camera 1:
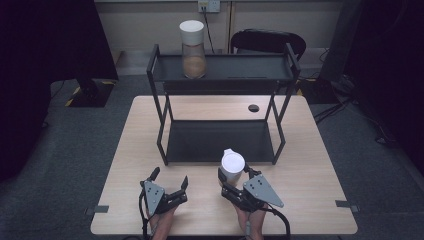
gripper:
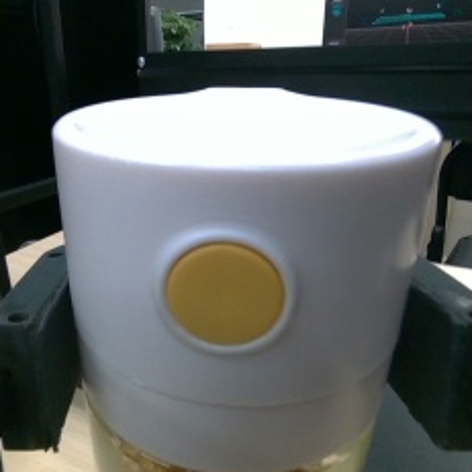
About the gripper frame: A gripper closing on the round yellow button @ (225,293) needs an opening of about 0.6 inches.
